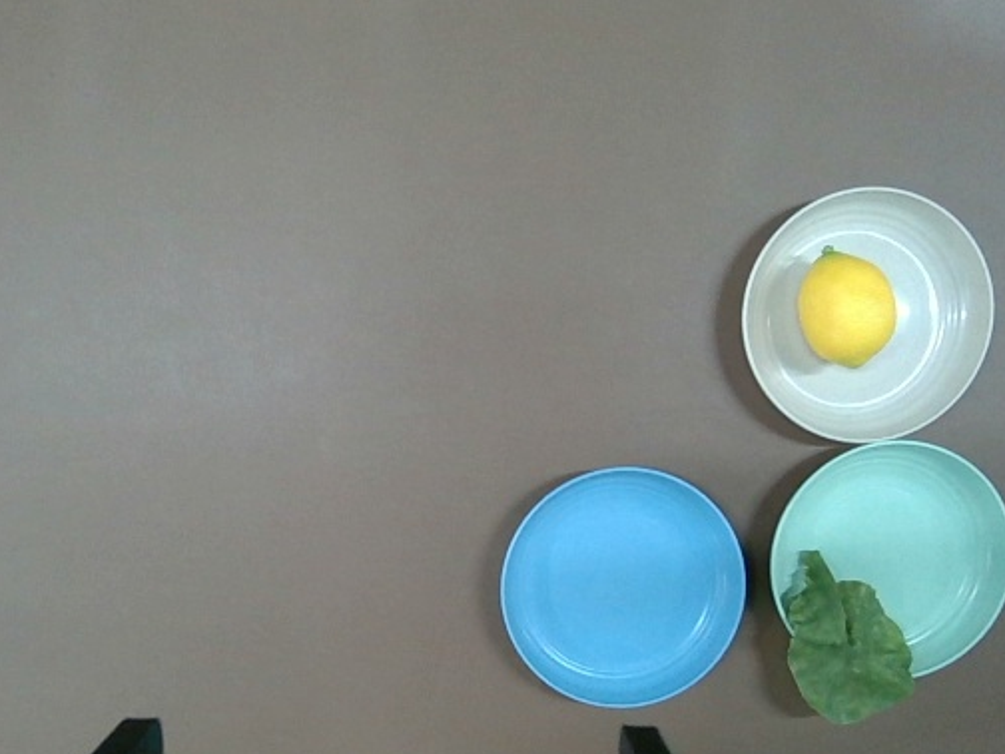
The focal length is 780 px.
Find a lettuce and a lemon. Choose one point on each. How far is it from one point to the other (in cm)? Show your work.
Lettuce: pixel (848, 653), depth ≈ 60.3 cm
Lemon: pixel (844, 298), depth ≈ 57.1 cm
Difference across the image ≈ 27.2 cm
Depth difference = 60.3 − 57.1 = 3.2 cm
Total distance = √(difference across the image² + depth difference²) = √(27.2² + 3.2²) = 27.4 cm
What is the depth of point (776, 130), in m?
0.612
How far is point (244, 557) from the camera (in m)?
0.646
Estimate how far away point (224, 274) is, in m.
0.624
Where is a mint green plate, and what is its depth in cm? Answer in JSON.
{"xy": [902, 517], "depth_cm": 63.2}
